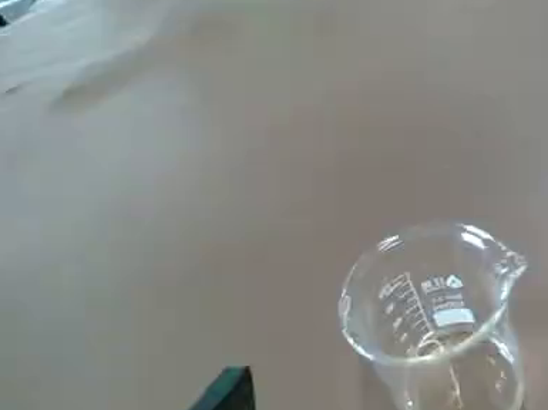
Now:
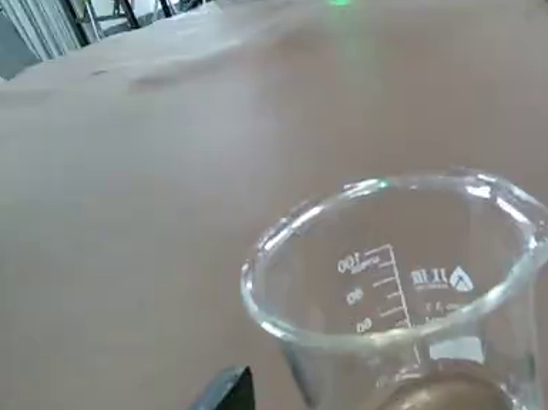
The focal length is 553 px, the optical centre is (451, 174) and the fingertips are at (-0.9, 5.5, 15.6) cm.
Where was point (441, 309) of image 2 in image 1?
[442, 300]
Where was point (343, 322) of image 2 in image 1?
[387, 325]
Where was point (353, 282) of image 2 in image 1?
[388, 300]
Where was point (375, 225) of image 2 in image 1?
[398, 264]
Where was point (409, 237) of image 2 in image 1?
[418, 264]
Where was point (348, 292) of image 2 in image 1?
[386, 307]
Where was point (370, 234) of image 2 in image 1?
[396, 270]
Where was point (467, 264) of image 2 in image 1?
[457, 274]
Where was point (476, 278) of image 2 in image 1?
[464, 280]
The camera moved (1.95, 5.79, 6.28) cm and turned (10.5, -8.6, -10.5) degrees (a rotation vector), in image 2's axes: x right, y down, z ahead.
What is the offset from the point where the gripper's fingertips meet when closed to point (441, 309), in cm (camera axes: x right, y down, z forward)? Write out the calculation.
Match in image 1: (442, 300)
Lens distortion: small
Corrected for the turn = (442, 300) rotated by (-10.5, 8.6, 10.5) degrees = (493, 417)
Shift in y = 417 − 309 = 108 px
Pixels from centre = 417 − 174 = 243 px
Depth = (focal length × move down − pixels from centre × move ahead) / shift = (553 × 5.79 − 243 × 6.28) / 108 = (3201.87 − 1526.04) / 108 = 1675.83 / 108 = 15.5 cm
Right of the camera = (x − centre x) × depth / focal length = (441 − 451) × 15.5 / 553 = -0.3 cm
Down from the camera = (y − centre y) × depth / focal length = (309 − 174) × 15.5 / 553 = 3.8 cm
Offset = (right, down, depth) − fingertips = (-0.3, 3.8, 15.5) − (-0.9, 5.5, 15.6) = (0.6, -1.7, -0.1) cm
If I closed now, would that point be between the fingertips? maybe
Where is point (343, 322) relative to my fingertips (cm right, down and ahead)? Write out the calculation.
Match in image 1: (387, 325)
Lens distortion: small
Corrected for the turn = (387, 325) rotated by (-10.5, 8.6, 10.5) degrees = (431, 431)
Shift in y = 431 − 322 = 109 px
Pixels from centre = 431 − 174 = 257 px
Depth = (focal length × move down − pixels from centre × move ahead) / shift = (553 × 5.79 − 257 × 6.28) / 109 = (3201.87 − 1613.96) / 109 = 1587.91 / 109 = 14.6 cm
Right of the camera = (x − centre x) × depth / focal length = (343 − 451) × 14.6 / 553 = -2.9 cm
Down from the camera = (y − centre y) × depth / focal length = (322 − 174) × 14.6 / 553 = 3.9 cm
Offset = (right, down, depth) − fingertips = (-2.9, 3.9, 14.6) − (-0.9, 5.5, 15.6) = (-2.0, -1.6, -1.0) cm
If I closed now, would that point be between the fingertips? maybe
